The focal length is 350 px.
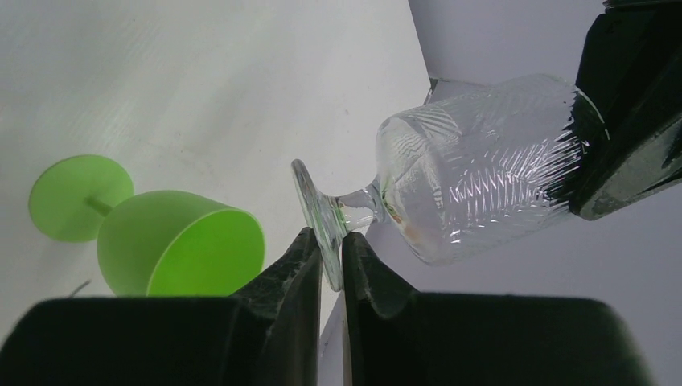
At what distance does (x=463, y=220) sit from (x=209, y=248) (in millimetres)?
176

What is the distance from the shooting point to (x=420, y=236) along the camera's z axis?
5.42 inches

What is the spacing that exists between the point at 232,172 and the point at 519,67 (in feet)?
2.225

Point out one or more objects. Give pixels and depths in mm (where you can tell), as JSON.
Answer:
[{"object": "bowl", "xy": [475, 169], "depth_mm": 128}, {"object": "green glass", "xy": [177, 250]}]

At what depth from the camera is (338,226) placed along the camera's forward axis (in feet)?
0.460

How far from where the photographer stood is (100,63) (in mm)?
277

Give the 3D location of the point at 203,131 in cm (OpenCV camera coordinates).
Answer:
(-14.5, -6.5, 37.2)

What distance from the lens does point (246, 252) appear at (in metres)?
0.241

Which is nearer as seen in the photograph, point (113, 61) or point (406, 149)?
point (406, 149)

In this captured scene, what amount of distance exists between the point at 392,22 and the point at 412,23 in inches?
3.52

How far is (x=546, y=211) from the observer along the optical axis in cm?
13.4

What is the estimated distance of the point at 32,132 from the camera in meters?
0.253

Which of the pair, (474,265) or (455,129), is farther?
(474,265)

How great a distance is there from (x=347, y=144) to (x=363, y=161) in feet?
0.260

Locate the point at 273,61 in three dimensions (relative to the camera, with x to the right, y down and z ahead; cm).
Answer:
(-7.9, -16.0, 42.5)

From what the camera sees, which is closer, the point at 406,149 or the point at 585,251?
the point at 406,149

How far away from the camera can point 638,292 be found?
571 mm

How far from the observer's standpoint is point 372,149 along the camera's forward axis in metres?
0.704
